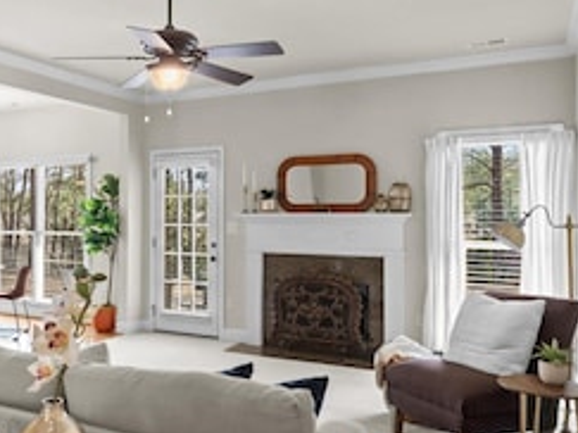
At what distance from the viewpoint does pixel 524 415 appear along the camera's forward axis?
11.4ft

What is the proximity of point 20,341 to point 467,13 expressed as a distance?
188 inches

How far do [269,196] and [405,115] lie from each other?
57.5 inches

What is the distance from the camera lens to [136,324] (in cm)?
700

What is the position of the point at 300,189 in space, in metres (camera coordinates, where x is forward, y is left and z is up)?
(6.54, -0.05, 0.28)

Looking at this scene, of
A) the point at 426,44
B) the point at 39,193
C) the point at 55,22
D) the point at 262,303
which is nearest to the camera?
the point at 55,22

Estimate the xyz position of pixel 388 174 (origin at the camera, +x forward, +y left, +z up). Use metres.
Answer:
(6.25, -0.83, 0.39)

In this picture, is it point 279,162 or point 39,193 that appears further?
point 39,193

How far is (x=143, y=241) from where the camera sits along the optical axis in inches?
278

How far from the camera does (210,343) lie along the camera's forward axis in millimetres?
6590

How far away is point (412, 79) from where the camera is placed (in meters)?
6.13

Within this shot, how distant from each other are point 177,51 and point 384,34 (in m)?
2.23

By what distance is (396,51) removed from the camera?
18.5ft

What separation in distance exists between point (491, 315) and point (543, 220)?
1.79 metres

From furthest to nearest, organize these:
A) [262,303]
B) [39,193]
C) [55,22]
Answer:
[39,193] > [262,303] > [55,22]

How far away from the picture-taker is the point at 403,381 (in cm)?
398

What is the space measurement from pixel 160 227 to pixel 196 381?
5.43 metres

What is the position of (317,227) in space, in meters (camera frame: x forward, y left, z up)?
(6.34, -0.20, -0.09)

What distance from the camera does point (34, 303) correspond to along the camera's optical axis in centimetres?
784

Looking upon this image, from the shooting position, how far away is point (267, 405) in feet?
5.68

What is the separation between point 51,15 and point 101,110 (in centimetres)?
288

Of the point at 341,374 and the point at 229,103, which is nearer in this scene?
the point at 341,374
